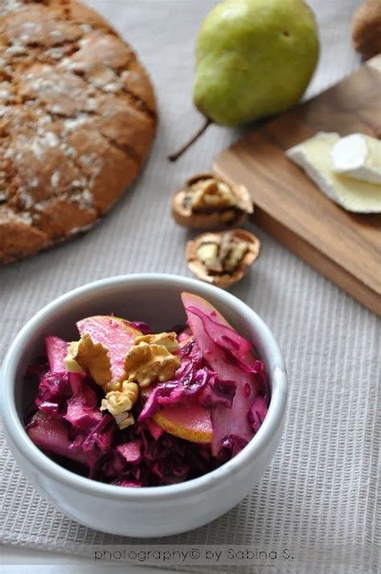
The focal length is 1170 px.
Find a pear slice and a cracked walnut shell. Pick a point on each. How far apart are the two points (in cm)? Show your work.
Pear slice: pixel (225, 369), depth ~ 44.1 cm
Cracked walnut shell: pixel (210, 203), depth ~ 57.7 cm
Offset in the image plane ~ 7.2 cm
Depth offset = 57.7 - 44.1 = 13.6 cm
Distance = sqrt(offset in the image plane**2 + depth offset**2) = sqrt(7.2**2 + 13.6**2) = 15.4 cm
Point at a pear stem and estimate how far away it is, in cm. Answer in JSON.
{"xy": [190, 141], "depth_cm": 61.8}
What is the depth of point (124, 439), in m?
0.43
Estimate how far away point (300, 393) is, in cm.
51.8
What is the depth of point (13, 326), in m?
0.55
